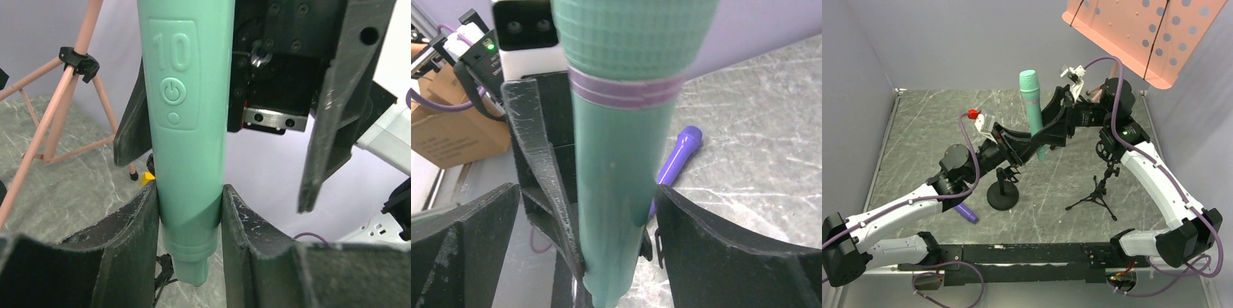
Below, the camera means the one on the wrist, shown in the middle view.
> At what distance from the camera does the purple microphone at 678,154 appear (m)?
0.597
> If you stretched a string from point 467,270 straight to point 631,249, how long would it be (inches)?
3.0
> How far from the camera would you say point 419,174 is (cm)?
217.5
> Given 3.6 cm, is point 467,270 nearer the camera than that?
No.
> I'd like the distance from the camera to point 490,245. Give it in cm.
10.5
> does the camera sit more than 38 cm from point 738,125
Yes.
